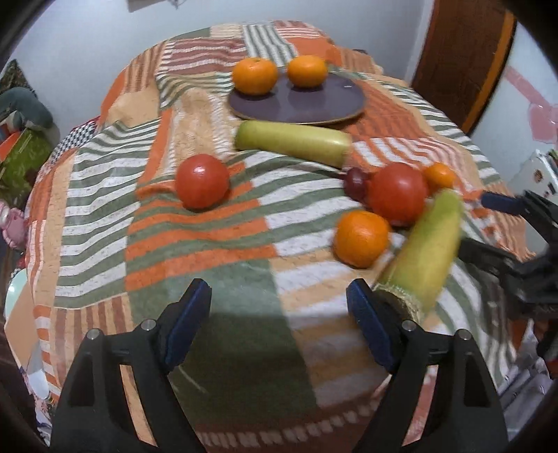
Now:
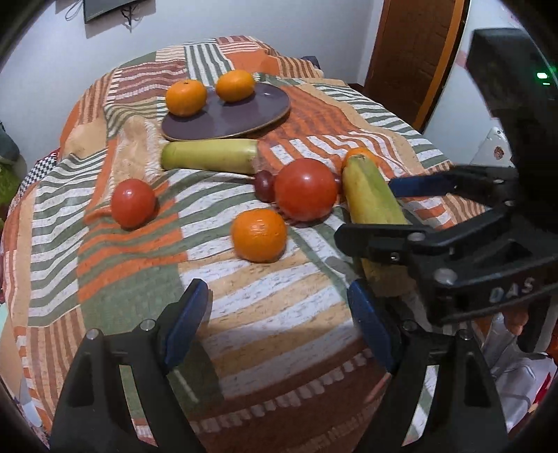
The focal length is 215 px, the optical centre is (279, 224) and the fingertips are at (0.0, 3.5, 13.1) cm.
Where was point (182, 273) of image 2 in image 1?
[276, 272]
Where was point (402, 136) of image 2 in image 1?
[467, 150]
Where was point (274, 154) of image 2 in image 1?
[358, 150]
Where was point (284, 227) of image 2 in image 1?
[386, 233]
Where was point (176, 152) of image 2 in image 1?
[257, 132]
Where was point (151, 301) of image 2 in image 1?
[236, 302]
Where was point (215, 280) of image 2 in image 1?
[314, 284]
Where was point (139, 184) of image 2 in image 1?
[213, 162]
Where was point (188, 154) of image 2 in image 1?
[271, 136]
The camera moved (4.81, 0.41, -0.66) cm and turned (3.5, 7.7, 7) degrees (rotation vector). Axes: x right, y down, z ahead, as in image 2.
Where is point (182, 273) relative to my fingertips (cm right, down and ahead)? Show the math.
Match in image 1: (276, 272)
Lens distortion: too large to triangulate
Depth by eye ≈ 12.7 cm
Right of the camera ≈ -6.3 cm
Down from the camera ≈ 3.2 cm
From the fingertips = (right, down, depth) - fingertips = (-6.3, 3.2, 12.7) - (0.0, 3.5, 13.1) = (-6.3, -0.3, -0.4) cm
Between the fingers? no
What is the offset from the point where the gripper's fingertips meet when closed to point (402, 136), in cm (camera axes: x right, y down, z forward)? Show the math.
Match in image 1: (467, 150)
Lens distortion: too large to triangulate
Depth by eye ≈ 24.9 cm
Right of the camera ≈ 17.5 cm
Down from the camera ≈ -12.6 cm
From the fingertips = (right, down, depth) - fingertips = (17.5, -12.6, 24.9) - (0.0, 3.5, 13.1) = (17.5, -16.1, 11.8) cm
Between the fingers? no
